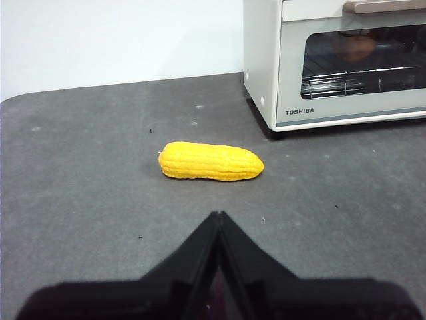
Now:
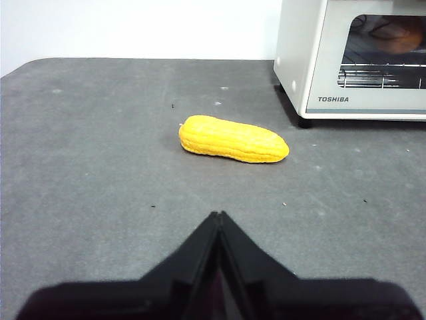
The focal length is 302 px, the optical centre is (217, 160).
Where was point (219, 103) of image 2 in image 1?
[196, 123]
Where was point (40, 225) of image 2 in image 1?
[34, 270]
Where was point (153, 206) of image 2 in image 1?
[140, 237]
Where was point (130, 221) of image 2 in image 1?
[120, 254]
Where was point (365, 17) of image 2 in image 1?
[317, 33]
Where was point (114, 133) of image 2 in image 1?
[96, 167]
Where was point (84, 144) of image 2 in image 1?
[68, 181]
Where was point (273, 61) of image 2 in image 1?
[242, 74]
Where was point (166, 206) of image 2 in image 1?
[153, 235]
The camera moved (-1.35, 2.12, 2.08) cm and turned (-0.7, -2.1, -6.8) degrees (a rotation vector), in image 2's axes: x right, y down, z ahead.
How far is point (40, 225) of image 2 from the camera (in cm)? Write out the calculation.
In image 1: (34, 270)
Lens distortion: small
Without the rotation = (34, 270) rotated by (0.7, 2.1, 6.8) degrees = (38, 242)
Parallax in y = 242 - 225 = 17 px
Pixels from centre = 242 - 160 = 82 px
Depth = (focal length * move down - pixels from centre * move ahead) / parallax = (302 * 2.12 - 82 * 2.08) / 17 = (640.24 - 170.56) / 17 = 469.68 / 17 = 27.6 cm
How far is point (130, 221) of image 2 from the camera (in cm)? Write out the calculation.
In image 1: (120, 254)
Lens distortion: small
Without the rotation = (120, 254) rotated by (0.7, 2.1, 6.8) degrees = (122, 238)
Parallax in y = 238 - 221 = 17 px
Pixels from centre = 238 - 160 = 78 px
Depth = (focal length * move down - pixels from centre * move ahead) / parallax = (302 * 2.12 - 78 * 2.08) / 17 = (640.24 - 162.24) / 17 = 478 / 17 = 28.1 cm
